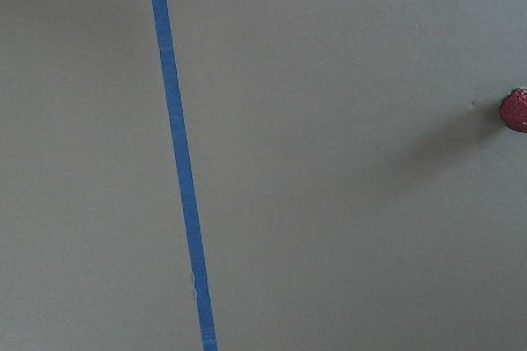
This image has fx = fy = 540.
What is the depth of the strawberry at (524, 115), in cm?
36.8
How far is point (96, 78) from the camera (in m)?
0.36
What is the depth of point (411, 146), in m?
0.38
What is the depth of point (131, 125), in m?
0.36
